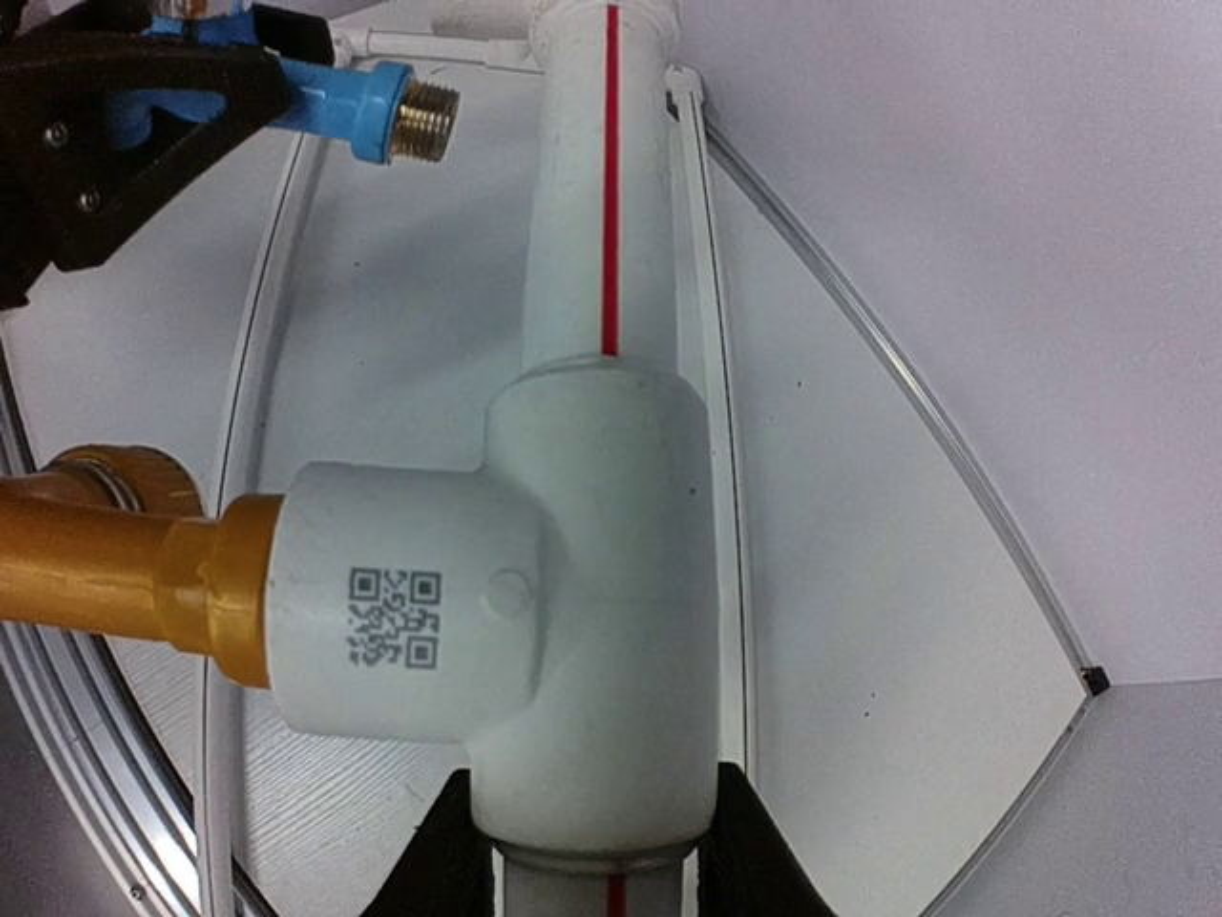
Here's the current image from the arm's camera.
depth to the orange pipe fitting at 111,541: 72 millimeters
